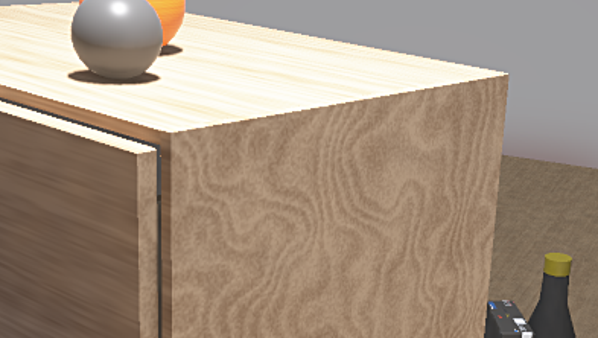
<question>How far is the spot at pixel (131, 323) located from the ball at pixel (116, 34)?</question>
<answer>17.1 centimetres</answer>
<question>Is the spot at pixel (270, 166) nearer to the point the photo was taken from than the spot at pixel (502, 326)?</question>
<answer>Yes</answer>
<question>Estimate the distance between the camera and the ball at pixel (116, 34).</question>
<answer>62.7 centimetres</answer>
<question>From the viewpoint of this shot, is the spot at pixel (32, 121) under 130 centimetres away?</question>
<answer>Yes</answer>
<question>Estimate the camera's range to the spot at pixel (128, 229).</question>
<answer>54.8 centimetres</answer>
